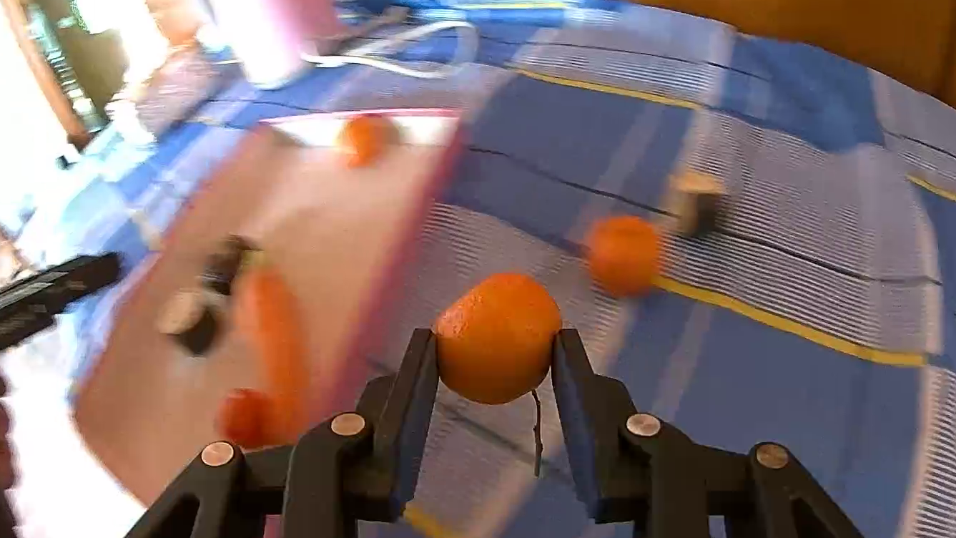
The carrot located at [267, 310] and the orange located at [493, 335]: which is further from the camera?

carrot

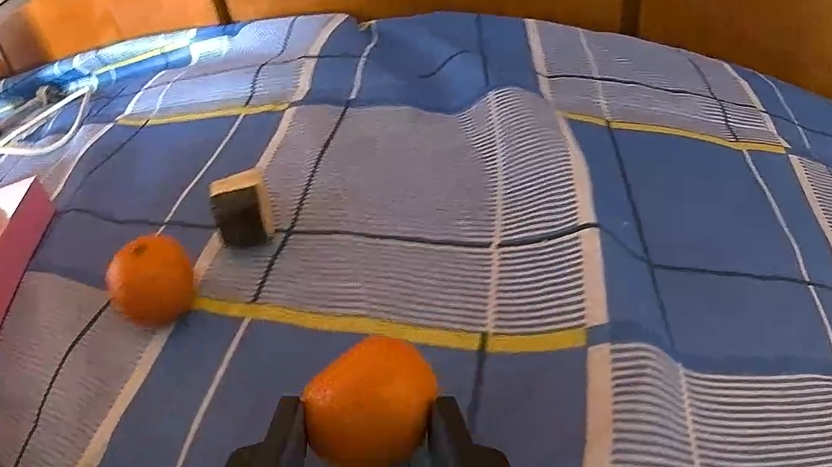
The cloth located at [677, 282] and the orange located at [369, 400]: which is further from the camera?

cloth

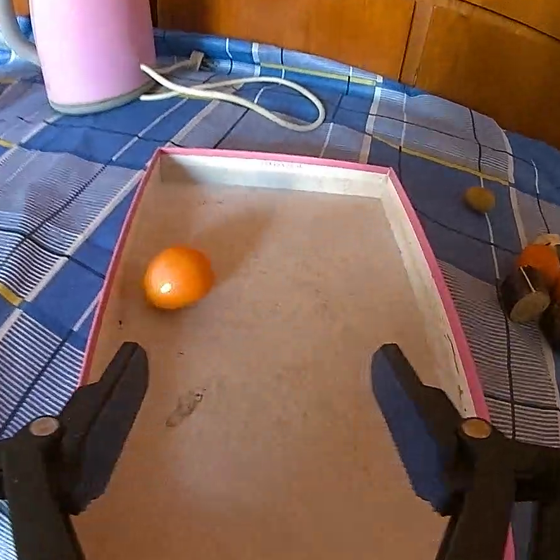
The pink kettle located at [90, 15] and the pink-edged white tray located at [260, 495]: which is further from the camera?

pink kettle

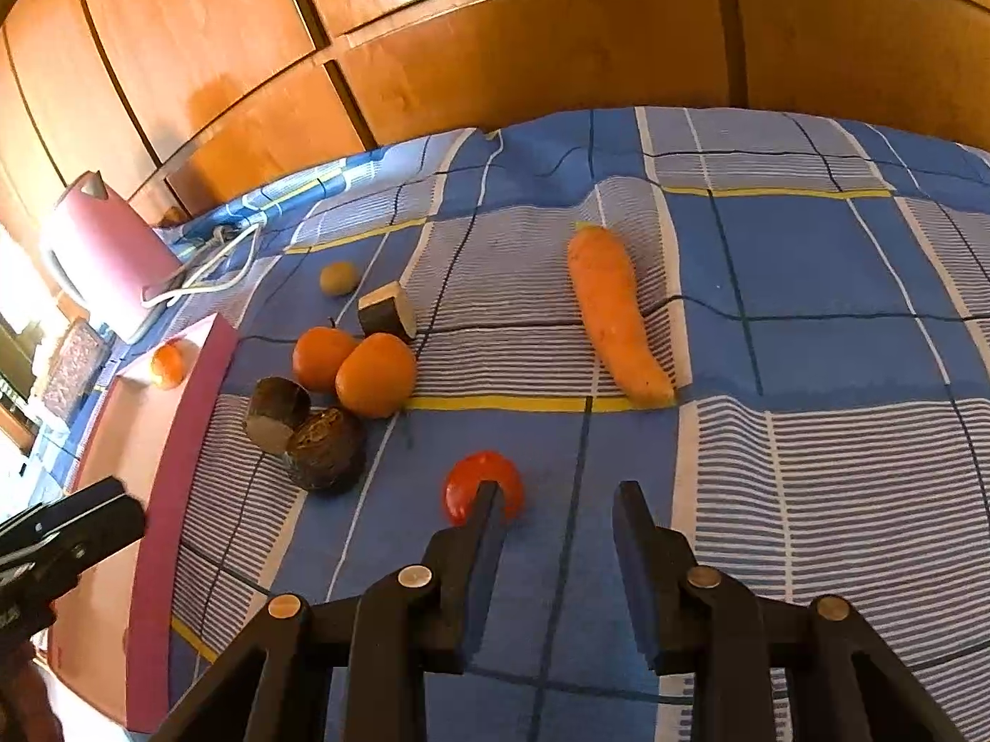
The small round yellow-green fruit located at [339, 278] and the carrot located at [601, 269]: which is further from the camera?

small round yellow-green fruit

